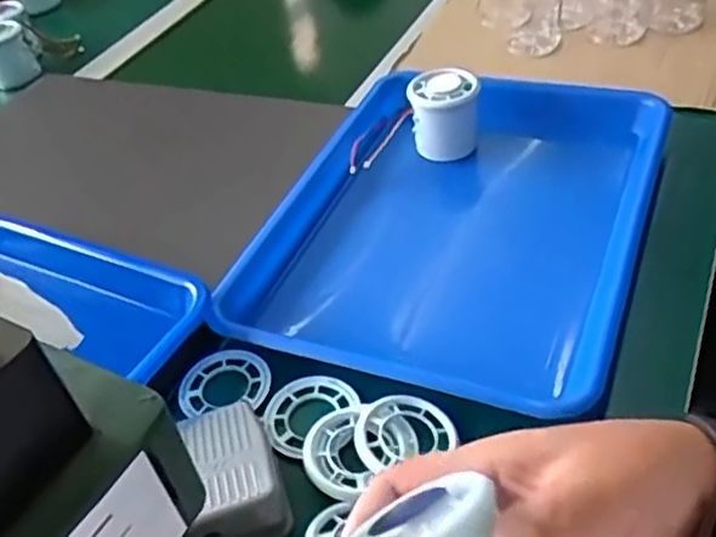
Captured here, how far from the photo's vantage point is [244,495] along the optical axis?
1.196ft

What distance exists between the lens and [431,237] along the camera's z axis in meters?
0.62

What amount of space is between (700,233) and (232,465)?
1.877 ft

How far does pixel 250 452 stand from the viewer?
0.39 metres

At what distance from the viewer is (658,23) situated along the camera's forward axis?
28.86 inches

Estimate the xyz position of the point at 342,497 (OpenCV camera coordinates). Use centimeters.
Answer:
(-0.8, 11.9, 38.4)

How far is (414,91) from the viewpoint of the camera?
0.59m

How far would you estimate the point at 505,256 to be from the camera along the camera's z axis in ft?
2.08

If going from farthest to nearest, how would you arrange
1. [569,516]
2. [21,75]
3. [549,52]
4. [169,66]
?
[169,66]
[21,75]
[549,52]
[569,516]

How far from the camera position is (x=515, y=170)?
627mm

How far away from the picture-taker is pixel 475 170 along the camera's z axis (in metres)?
0.63

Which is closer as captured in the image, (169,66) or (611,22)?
(611,22)

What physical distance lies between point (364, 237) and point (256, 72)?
1700mm

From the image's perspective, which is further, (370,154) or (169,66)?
(169,66)

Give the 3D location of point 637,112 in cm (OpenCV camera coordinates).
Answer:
(23.1, -12.9, 60.9)

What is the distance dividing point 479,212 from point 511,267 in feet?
0.18

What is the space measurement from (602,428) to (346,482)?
161 mm

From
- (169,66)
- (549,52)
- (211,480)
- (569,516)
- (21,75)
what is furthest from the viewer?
(169,66)

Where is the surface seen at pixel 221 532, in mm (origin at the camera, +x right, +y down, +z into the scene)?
(-67, 130, 363)

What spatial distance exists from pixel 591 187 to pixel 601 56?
173 millimetres

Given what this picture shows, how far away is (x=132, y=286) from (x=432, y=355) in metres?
0.25

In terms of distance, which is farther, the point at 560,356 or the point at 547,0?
the point at 547,0

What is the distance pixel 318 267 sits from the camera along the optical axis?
60.1 cm
